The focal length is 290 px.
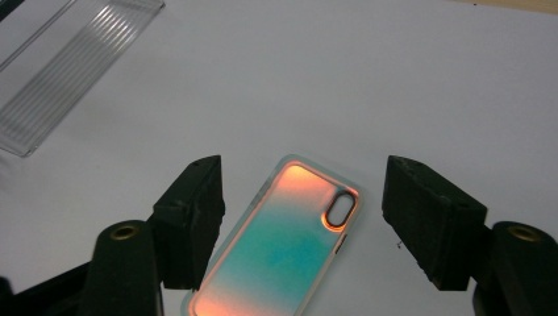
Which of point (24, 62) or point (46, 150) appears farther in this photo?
point (24, 62)

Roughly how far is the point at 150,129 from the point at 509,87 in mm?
324

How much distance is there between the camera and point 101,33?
0.371 meters

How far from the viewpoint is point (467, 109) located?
23.2 cm

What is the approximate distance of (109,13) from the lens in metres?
0.388

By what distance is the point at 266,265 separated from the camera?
209mm

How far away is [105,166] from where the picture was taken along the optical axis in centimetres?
27.7

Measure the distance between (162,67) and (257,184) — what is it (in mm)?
189

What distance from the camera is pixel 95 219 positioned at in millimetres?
253

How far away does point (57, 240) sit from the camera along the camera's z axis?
25.1 centimetres

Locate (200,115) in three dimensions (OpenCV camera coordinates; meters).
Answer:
(-0.077, -0.042, 0.283)

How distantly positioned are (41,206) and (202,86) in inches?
7.56

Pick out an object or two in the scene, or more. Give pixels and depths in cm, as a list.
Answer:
- phone case [283, 250]: 21.1 cm
- tray [65, 73]: 34.9 cm

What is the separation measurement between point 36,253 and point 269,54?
0.284m

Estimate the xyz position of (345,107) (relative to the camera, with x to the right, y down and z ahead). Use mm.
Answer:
(60, -45, 255)

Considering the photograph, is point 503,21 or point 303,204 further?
point 503,21

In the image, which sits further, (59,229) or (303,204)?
(59,229)

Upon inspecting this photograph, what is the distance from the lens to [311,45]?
295mm
